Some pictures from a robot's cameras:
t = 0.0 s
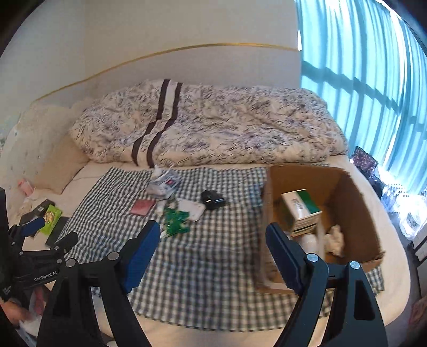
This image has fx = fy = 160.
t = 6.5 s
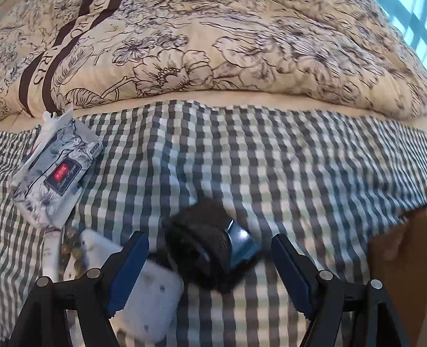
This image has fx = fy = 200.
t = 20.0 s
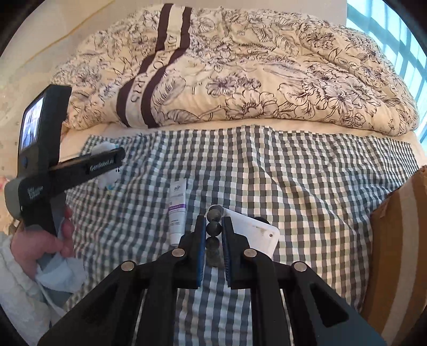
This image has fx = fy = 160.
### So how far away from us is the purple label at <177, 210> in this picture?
24.8 cm

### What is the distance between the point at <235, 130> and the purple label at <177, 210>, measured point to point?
19.0 cm

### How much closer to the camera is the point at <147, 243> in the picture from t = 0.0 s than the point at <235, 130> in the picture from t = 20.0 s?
22.2 cm

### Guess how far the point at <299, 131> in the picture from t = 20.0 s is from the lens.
29.9 cm

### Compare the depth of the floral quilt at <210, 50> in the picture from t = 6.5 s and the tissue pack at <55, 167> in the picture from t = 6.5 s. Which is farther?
the floral quilt

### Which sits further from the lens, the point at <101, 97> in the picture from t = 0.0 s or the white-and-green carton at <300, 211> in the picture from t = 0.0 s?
the point at <101, 97> in the picture from t = 0.0 s

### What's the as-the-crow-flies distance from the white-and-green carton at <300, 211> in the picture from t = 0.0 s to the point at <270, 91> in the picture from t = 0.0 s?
76.7 cm

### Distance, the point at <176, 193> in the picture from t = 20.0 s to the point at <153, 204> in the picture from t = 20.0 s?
4.8 cm

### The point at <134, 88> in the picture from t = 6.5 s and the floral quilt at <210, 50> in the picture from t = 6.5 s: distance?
12.1 cm

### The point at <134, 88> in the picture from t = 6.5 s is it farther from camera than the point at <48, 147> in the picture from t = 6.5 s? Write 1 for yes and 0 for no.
1

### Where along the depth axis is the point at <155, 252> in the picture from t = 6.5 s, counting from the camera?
15.3 cm

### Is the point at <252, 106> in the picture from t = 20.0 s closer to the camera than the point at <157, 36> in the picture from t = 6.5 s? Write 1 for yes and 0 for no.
0

